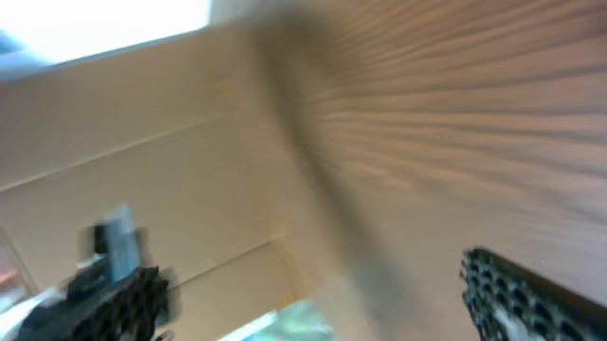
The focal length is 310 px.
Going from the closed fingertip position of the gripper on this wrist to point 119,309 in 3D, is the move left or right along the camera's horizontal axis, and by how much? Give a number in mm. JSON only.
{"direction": "left", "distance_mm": 47}

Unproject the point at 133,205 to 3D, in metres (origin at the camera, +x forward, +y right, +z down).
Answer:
(0.754, -0.412, 0.089)

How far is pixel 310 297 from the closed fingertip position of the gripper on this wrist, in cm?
80.5

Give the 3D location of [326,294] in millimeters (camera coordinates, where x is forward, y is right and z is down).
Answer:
(648, 55, 265)

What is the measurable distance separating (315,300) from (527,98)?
0.760m

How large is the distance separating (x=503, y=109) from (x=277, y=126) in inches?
15.80

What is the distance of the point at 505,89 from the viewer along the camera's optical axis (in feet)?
0.459

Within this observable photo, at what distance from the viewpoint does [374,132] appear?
0.835 feet

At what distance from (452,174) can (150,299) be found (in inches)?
6.88

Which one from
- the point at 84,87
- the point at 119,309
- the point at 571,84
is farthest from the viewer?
the point at 84,87

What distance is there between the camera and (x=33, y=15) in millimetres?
553

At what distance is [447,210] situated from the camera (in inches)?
8.18

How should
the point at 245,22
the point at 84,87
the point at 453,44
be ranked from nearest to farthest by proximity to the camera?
the point at 453,44 → the point at 245,22 → the point at 84,87

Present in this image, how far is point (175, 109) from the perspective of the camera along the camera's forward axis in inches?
30.02

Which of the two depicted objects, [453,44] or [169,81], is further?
[169,81]

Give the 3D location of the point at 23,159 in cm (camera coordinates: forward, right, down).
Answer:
(66.8, -60.8, -2.1)

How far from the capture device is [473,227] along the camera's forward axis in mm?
190

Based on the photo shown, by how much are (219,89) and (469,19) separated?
0.723 metres

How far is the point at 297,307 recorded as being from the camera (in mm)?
948

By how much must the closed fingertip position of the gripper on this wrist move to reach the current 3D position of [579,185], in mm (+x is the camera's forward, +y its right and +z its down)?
(32, 116, -28)

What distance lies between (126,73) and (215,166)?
0.300 m

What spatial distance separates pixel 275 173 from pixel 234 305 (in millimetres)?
458

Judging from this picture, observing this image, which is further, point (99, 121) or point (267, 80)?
point (99, 121)

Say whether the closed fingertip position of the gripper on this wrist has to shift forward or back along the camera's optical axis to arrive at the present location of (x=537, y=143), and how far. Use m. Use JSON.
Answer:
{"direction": "forward", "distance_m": 0.041}

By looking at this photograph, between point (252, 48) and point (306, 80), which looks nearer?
point (306, 80)

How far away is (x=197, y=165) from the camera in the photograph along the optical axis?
31.35 inches

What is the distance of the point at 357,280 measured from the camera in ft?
1.429
